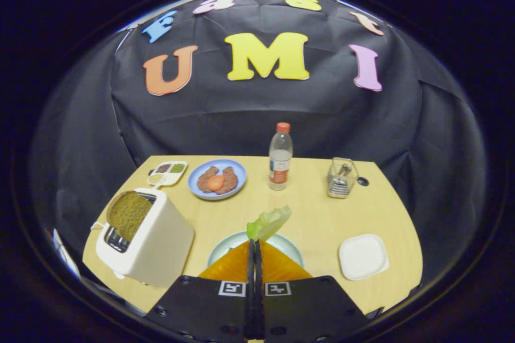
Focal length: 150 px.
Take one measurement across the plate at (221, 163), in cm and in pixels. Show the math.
Actual size ≈ 20.4 cm
Opposite edges: (188, 184), (246, 175)
Size in pixels = √((246 − 188)² + (184 − 175)²) = 59 px
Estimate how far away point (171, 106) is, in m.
0.601
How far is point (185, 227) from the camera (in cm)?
30.2
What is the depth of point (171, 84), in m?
0.522
